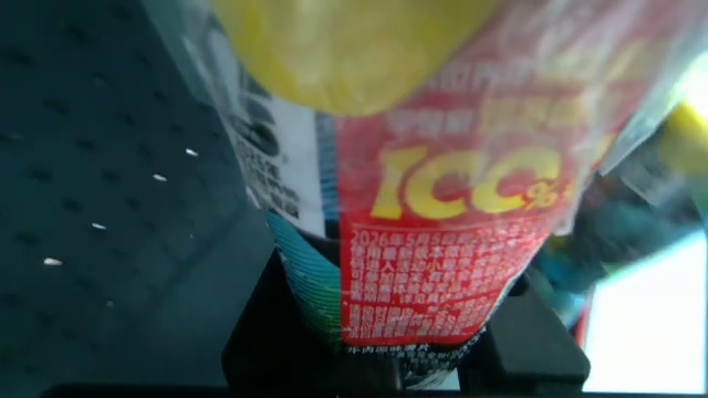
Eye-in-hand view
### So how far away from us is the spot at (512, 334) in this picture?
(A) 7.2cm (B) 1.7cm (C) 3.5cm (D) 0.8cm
(A)

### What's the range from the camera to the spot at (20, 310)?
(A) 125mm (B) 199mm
(B)

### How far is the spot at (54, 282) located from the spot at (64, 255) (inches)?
0.7in

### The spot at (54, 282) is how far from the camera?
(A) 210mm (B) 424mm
(A)

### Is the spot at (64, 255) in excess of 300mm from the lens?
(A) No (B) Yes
(A)

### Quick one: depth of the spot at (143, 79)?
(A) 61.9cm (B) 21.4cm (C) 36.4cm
(B)

